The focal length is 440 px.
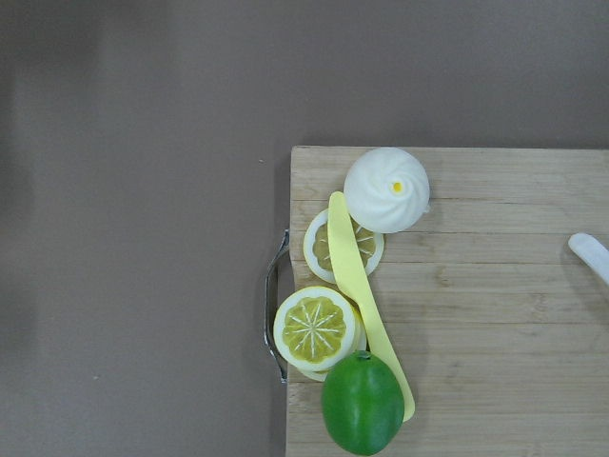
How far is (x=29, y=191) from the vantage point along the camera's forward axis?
0.335m

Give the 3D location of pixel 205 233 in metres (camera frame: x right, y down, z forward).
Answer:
(-0.077, 0.002, 0.339)

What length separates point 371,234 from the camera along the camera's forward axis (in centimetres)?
32.3

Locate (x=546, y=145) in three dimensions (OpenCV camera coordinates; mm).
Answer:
(189, -67, 345)

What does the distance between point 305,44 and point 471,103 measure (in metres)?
0.136

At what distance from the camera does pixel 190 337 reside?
13.34 inches

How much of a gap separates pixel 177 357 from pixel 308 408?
0.350 feet

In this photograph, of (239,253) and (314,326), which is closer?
(314,326)

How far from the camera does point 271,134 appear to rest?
0.341m

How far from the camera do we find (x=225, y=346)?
340mm

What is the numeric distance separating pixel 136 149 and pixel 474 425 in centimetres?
32.9

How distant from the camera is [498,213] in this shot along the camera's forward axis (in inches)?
13.05

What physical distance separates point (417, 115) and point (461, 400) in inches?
8.60

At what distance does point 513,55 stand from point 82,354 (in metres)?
0.404

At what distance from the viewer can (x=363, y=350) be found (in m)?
0.299

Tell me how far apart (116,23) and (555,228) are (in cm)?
36.9

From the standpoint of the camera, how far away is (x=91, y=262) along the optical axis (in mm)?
337

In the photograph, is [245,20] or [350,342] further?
[245,20]

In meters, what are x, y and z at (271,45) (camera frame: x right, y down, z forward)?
(-0.026, -0.143, 0.341)

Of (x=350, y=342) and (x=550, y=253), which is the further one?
(x=550, y=253)

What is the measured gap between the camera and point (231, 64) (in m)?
0.340
